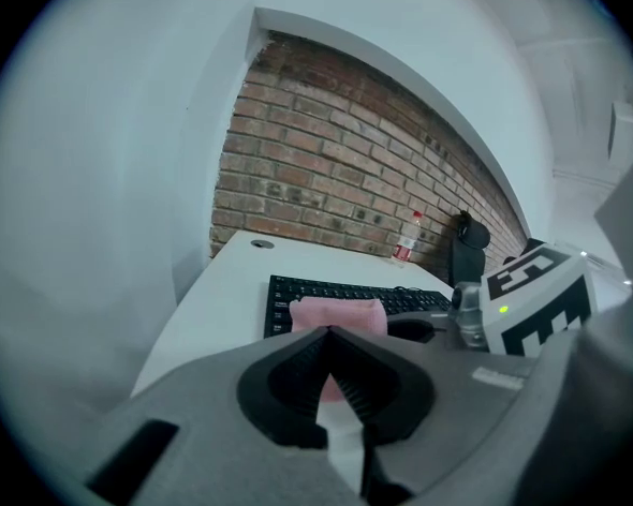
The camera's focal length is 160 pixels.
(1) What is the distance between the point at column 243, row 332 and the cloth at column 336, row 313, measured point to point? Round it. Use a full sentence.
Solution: The vector from the point at column 243, row 332 to the cloth at column 336, row 313 has a length of 12cm.
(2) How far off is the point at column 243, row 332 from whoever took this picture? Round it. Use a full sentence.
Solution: The z-distance from the camera to the point at column 243, row 332 is 18cm.
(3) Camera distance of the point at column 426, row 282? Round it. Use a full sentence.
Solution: From the viewpoint of this photo, the point at column 426, row 282 is 52cm away.
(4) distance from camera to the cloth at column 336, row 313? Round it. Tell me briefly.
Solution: The cloth at column 336, row 313 sits 14cm from the camera.
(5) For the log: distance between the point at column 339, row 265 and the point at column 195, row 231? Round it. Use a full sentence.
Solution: distance from the point at column 339, row 265 to the point at column 195, row 231 is roughly 44cm
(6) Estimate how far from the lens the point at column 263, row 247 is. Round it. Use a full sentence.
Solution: The range from the camera to the point at column 263, row 247 is 44cm.
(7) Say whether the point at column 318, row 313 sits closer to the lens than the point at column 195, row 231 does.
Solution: Yep
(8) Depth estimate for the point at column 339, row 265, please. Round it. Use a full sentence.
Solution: From where the picture was taken, the point at column 339, row 265 is about 47cm away.
